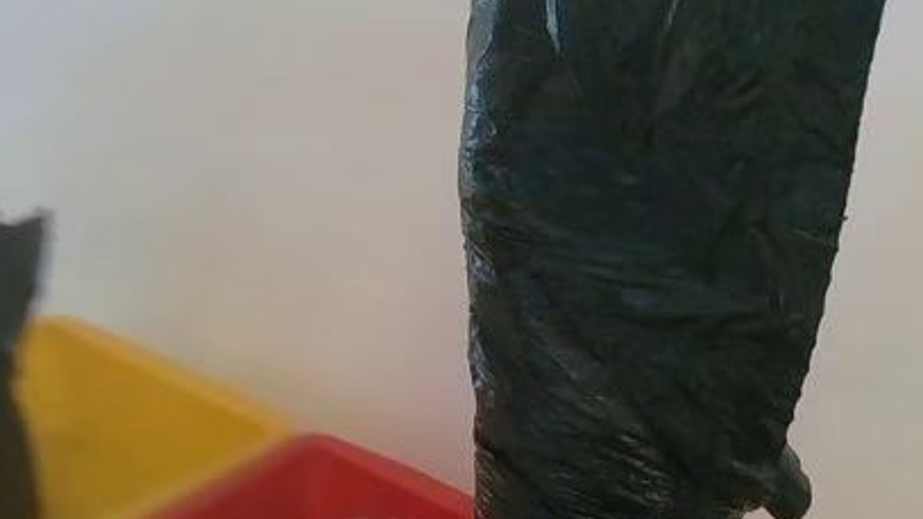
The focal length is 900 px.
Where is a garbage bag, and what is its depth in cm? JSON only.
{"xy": [667, 75], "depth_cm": 9.9}
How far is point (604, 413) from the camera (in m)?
0.123
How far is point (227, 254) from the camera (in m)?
0.547
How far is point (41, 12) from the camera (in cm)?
54.1
